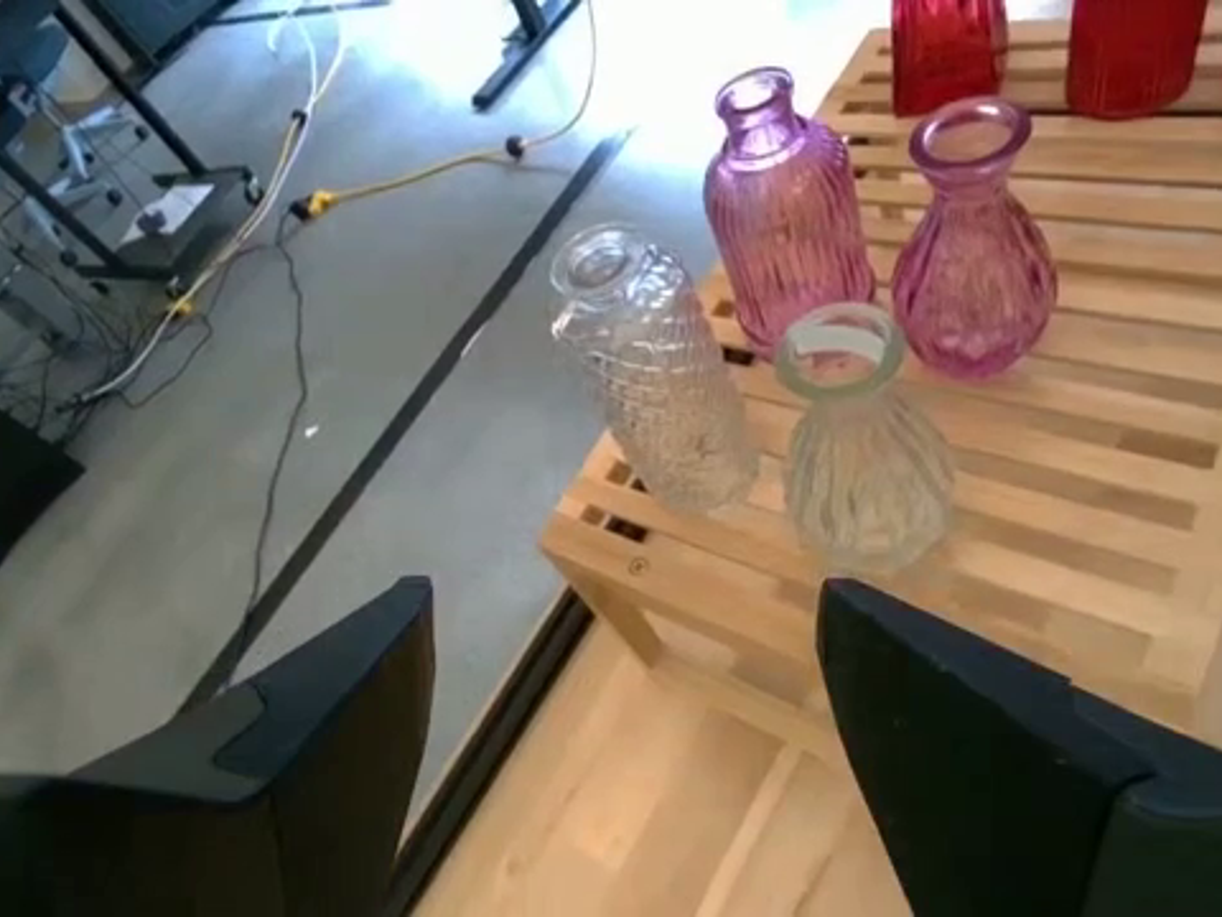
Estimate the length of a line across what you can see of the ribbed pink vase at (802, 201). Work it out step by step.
Physical size ≈ 5.7 cm
Edges: (714, 228), (853, 187)
Size in pixels = sqrt((853 - 714)^2 + (228 - 187)^2) = 145 px
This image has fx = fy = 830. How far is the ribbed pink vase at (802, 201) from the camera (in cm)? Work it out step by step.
Distance = focal length * physical size / size in pixels = 830 * 5.7 / 145 = 32.6 cm
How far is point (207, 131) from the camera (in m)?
3.737
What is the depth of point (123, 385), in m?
2.740
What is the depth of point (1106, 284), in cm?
35.0
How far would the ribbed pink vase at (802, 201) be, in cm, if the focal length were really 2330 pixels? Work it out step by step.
Distance = focal length * physical size / size in pixels = 2330 * 5.7 / 145 = 91.6 cm
